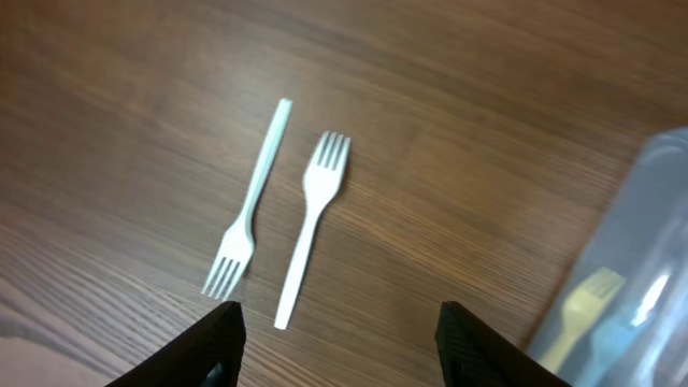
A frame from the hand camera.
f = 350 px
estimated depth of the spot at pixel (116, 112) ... 29 cm
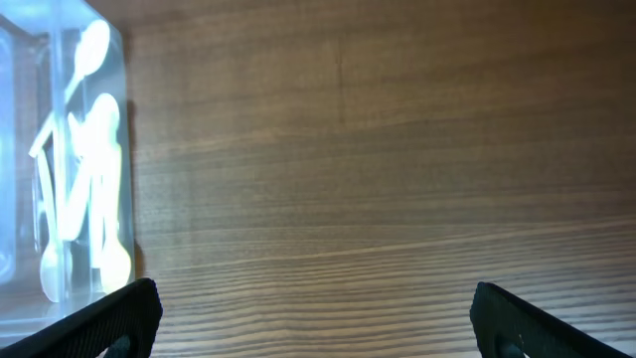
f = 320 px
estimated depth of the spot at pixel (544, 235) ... 30 cm
